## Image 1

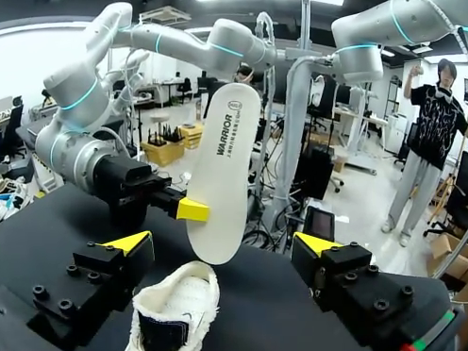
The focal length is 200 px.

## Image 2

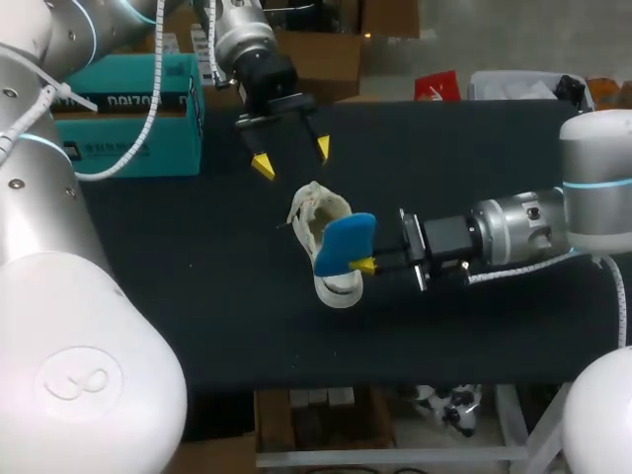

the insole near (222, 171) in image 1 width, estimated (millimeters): 72
